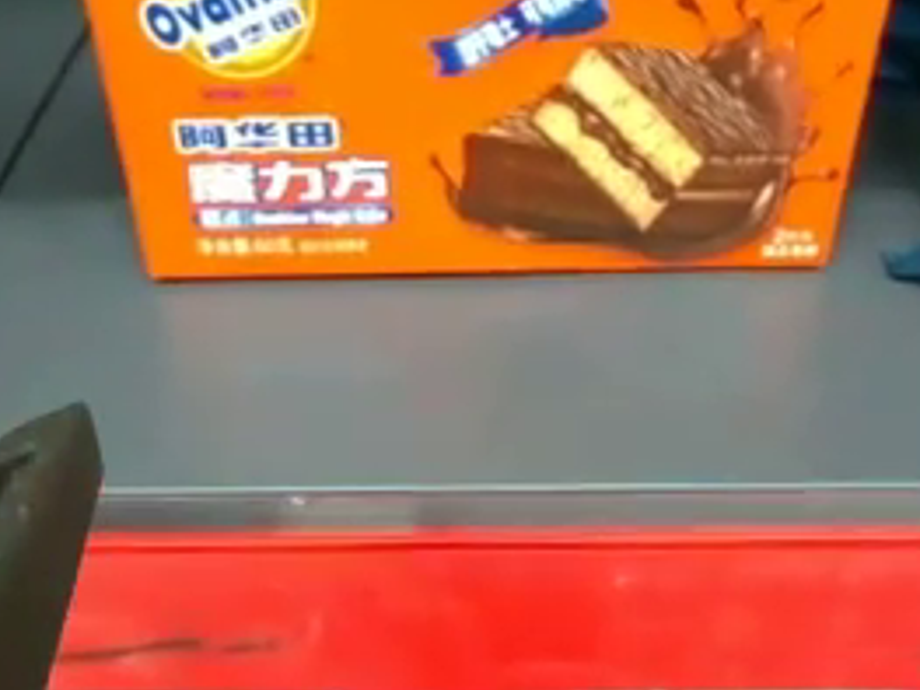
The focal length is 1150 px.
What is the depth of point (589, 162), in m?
0.281
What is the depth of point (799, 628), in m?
0.242
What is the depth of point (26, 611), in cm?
10.3
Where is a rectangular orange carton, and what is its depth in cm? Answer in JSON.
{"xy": [473, 61], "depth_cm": 26.4}
